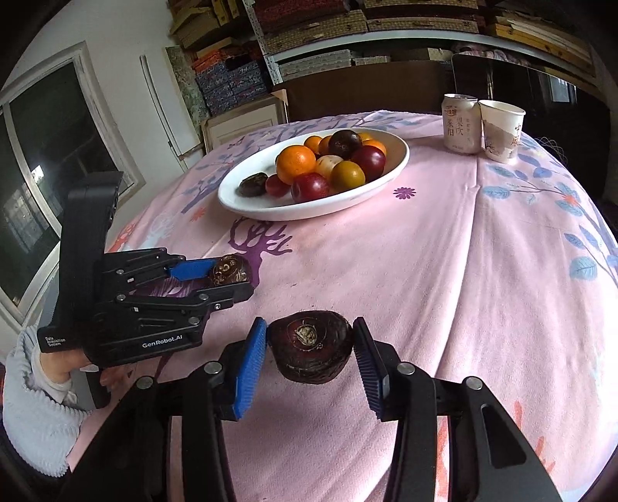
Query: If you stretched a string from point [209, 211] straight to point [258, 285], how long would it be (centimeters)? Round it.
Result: about 20 cm
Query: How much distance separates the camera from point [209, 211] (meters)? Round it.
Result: about 0.34 m
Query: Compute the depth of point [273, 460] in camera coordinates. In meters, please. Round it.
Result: about 0.10 m
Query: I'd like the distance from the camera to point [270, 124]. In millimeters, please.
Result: about 1146 mm
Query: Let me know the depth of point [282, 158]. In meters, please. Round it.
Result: about 0.24 m
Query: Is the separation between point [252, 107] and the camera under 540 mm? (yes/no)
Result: no
